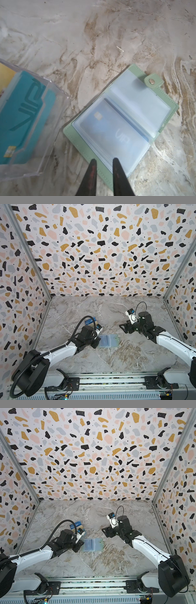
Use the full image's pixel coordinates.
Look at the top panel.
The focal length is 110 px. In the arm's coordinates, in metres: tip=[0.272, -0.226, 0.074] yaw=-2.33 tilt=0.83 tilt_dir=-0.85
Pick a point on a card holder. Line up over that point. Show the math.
Card holder: at (120, 119)
Where the gripper would land: (98, 160)
Gap right in the picture ~ 0.031 m
Gap up in the picture ~ 0.050 m
Picture right, in the arm's axes = (cos(yaw), sin(yaw)) = (cos(-2.33), sin(-2.33)) = (-0.688, -0.725)
Picture up, in the arm's axes = (-sin(yaw), cos(yaw)) = (0.725, -0.688)
Move = gap right * picture right + gap up * picture up = 0.031 * (-0.688, -0.725) + 0.050 * (0.725, -0.688) = (0.015, -0.057) m
New position = tip + move = (0.272, -0.226) + (0.015, -0.057) = (0.287, -0.283) m
Length of the move = sqrt(0.015**2 + (-0.057)**2) = 0.059 m
Lined up already (within 0.02 m)? 0.059 >= 0.02, so no
